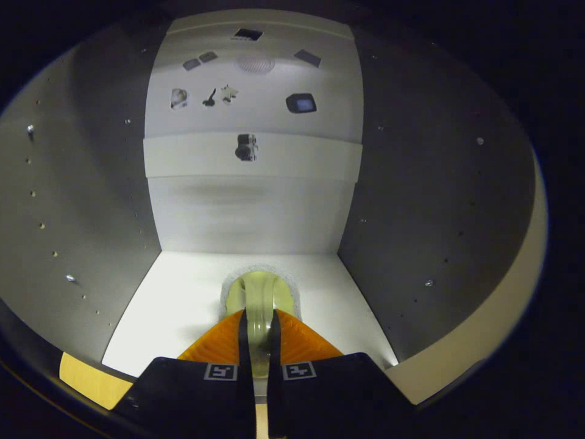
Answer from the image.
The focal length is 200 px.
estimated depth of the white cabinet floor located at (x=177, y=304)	197 millimetres.
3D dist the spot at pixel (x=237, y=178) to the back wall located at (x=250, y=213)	64 millimetres.
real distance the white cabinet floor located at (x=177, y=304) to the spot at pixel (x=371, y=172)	331 millimetres.
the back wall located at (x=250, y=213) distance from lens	298 millimetres.
